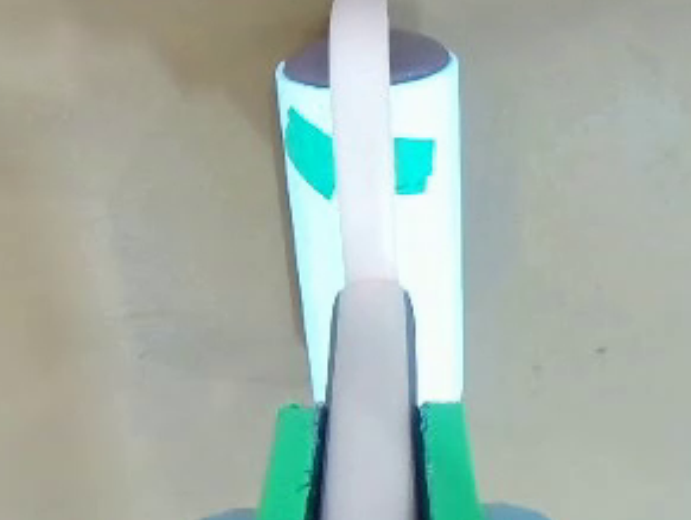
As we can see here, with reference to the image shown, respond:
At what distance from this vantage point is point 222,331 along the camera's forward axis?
0.776ft

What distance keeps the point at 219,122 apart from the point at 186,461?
0.354 ft

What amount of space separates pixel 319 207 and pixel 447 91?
0.131 feet

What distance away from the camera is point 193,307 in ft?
0.755

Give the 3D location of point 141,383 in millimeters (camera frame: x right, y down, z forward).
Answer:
(-58, 35, 237)

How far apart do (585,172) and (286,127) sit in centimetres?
10.0

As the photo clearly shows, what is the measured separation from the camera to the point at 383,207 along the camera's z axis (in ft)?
0.517

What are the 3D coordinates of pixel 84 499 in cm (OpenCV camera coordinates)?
(-8.0, 7.4, 25.0)

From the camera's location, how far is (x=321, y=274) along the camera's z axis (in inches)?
8.41

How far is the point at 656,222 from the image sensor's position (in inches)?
10.57

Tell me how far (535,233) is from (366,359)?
120 millimetres

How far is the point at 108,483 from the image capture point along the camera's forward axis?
25.1 cm

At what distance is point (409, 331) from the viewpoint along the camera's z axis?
15.5cm

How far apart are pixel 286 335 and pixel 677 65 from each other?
0.467ft

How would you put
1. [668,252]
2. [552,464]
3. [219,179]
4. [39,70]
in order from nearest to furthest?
[39,70] < [219,179] < [668,252] < [552,464]

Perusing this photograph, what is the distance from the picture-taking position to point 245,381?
247 millimetres

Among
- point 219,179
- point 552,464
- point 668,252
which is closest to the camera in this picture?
point 219,179

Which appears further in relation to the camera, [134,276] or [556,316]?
[556,316]

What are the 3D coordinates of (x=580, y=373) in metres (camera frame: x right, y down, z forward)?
(0.082, 0.040, 0.291)

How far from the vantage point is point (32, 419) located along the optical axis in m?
0.231

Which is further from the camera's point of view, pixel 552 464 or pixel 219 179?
pixel 552 464

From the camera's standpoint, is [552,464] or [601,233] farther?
[552,464]

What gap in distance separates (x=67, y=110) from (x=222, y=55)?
0.129ft
